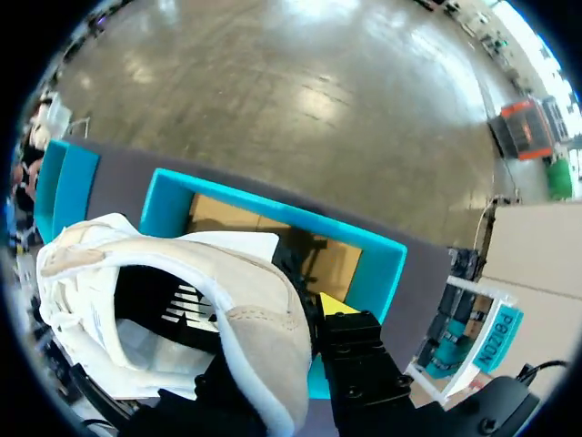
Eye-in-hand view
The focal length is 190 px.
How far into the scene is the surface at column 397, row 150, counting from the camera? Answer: 1277 mm
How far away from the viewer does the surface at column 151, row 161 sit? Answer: 320 mm
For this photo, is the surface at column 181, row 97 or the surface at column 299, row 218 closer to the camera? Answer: The surface at column 299, row 218
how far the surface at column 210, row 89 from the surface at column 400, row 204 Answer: 1683 mm
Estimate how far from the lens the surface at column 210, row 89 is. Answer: 1065 mm
